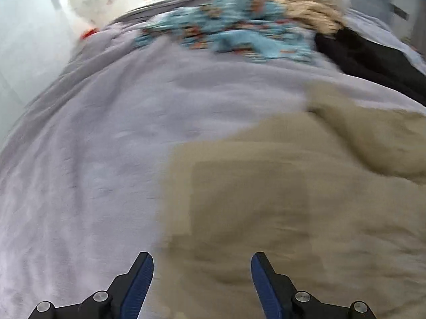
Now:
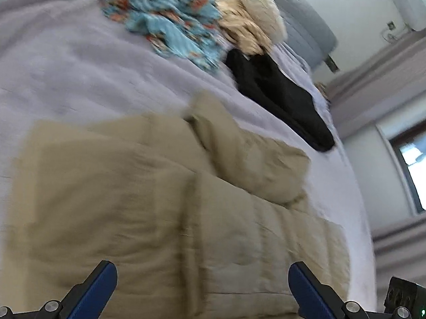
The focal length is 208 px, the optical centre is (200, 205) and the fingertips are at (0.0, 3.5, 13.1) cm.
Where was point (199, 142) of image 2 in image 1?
[332, 129]
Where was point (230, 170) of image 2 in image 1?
[366, 150]
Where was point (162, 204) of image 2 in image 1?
[316, 192]
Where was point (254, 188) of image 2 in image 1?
[392, 163]
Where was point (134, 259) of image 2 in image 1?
[291, 249]
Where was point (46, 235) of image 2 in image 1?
[203, 239]
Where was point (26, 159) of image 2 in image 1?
[173, 177]
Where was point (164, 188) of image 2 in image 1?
[315, 178]
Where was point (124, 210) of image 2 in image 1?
[278, 204]
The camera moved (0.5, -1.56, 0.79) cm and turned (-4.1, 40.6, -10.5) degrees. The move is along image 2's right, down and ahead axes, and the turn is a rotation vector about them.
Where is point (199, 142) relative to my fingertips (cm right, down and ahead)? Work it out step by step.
In image 1: (332, 129)
Lens distortion: too large to triangulate
Estimated depth ≈ 23.8 cm
Right of the camera ≈ -0.1 cm
Down from the camera ≈ -7.4 cm
Offset = (right, down, depth) - fingertips = (-0.1, -7.4, 23.8) - (0.0, 3.5, 13.1) = (-0.1, -10.9, 10.7) cm
If I closed now, would that point be between the fingertips? no
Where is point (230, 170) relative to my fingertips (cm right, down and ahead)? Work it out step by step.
In image 1: (366, 150)
Lens distortion: too large to triangulate
Estimated depth ≈ 25.0 cm
Right of the camera = (x - centre x) × depth / focal length = (230 - 200) × 25.0 / 208 = 3.6 cm
Down from the camera = (y - centre y) × depth / focal length = (170 - 205) × 25.0 / 208 = -4.2 cm
Offset = (right, down, depth) - fingertips = (3.6, -4.2, 25.0) - (0.0, 3.5, 13.1) = (3.6, -7.7, 11.9) cm
If I closed now, would that point be between the fingertips? no
